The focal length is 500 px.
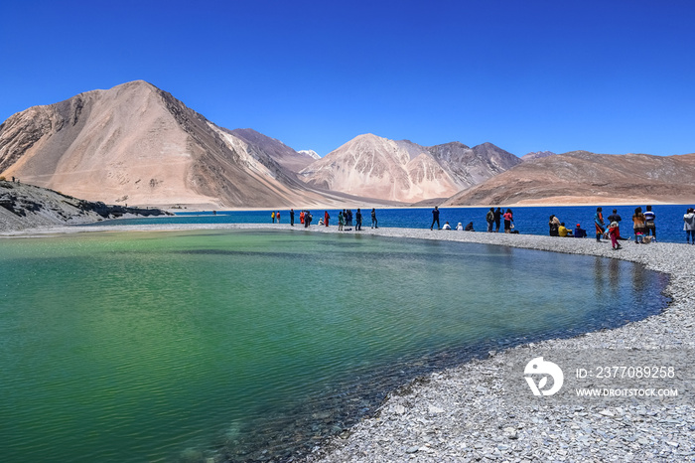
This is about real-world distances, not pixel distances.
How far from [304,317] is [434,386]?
236 inches

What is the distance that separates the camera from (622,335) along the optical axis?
10.5m

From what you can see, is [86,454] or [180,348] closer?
[86,454]

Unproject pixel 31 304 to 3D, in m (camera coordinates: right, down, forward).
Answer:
(-9.51, 2.19, 14.95)

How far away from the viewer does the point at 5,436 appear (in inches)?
267

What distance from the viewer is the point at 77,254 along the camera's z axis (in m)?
29.2

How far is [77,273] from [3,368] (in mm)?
13165

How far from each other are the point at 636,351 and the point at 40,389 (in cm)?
1059

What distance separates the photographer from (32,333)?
1176 centimetres

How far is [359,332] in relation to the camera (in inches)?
464

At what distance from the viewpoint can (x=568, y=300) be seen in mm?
15125

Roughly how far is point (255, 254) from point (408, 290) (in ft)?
48.3

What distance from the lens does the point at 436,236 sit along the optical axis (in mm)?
42094

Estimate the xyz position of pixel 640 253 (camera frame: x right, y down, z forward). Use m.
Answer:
(14.85, 1.13, 25.17)

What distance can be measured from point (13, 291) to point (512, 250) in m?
25.6

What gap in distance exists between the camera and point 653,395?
7094 millimetres

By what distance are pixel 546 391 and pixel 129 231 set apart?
172ft

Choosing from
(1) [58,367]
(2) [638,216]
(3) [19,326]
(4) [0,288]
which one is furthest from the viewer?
(2) [638,216]

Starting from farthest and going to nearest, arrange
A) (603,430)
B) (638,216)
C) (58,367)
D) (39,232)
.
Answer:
(39,232) > (638,216) > (58,367) > (603,430)

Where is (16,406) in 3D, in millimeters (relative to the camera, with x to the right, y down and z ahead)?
(-5137, 2719, 7715)

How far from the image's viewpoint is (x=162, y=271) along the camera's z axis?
73.3 feet

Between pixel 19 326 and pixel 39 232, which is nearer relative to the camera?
pixel 19 326

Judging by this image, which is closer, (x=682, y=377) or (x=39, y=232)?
(x=682, y=377)
